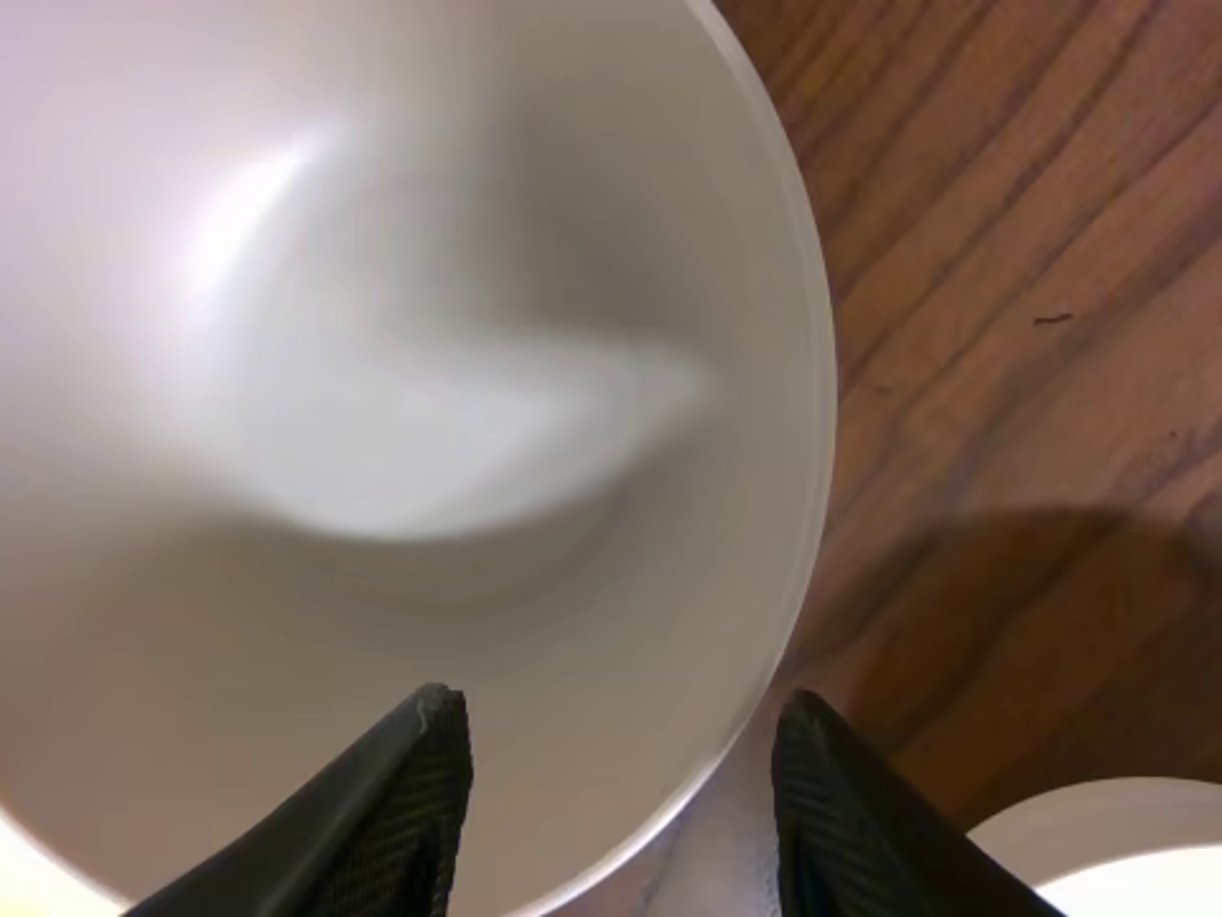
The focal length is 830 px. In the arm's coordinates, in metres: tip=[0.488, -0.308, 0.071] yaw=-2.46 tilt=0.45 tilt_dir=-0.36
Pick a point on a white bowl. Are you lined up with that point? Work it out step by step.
White bowl: pixel (322, 332)
Spot straight below the gripper: (701, 611)
Offset right in the image: about -0.086 m
Offset up in the image: about 0.059 m
Image right, in the arm's axes = (cos(yaw), sin(yaw)) = (cos(-2.46), sin(-2.46)) = (-0.777, -0.630)
Image up, in the arm's axes = (-sin(yaw), cos(yaw)) = (0.630, -0.777)
Move = offset right * image right + offset up * image up = -0.086 * (-0.777, -0.630) + 0.059 * (0.630, -0.777) = (0.104, 0.008) m
New position = tip + move = (0.488, -0.308) + (0.104, 0.008) = (0.592, -0.300) m
Length of the move = sqrt(0.104^2 + 0.008^2) = 0.104 m
Lined up (within 0.02 m)? 0.104 >= 0.02, so no
